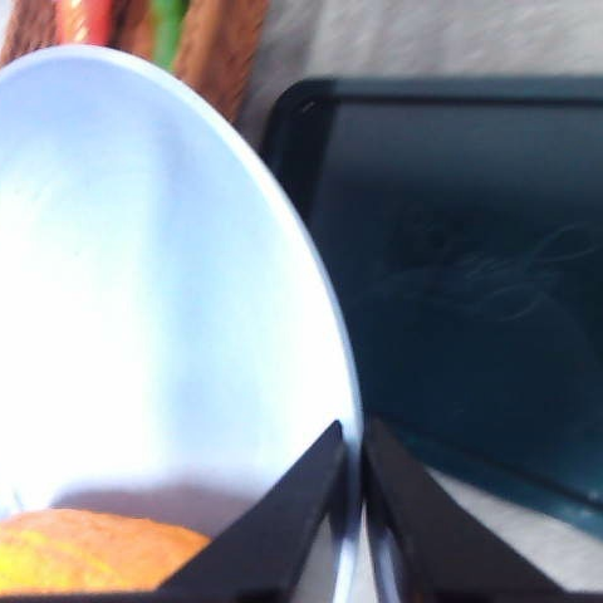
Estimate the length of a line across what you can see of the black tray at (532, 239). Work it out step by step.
Physical size ~ 17.0 cm
Edges: (503, 79), (503, 495)
Size in pixels = 495 - 79 = 416 px
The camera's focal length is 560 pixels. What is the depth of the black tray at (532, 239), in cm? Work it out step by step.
Depth = focal length * physical size / size in pixels = 560 * 17.0 / 416 = 22.9 cm
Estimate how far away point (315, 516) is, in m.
0.080
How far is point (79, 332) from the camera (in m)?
0.185
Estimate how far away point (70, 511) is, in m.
0.179
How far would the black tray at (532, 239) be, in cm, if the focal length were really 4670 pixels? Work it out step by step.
Depth = focal length * physical size / size in pixels = 4670 * 17.0 / 416 = 190.8 cm
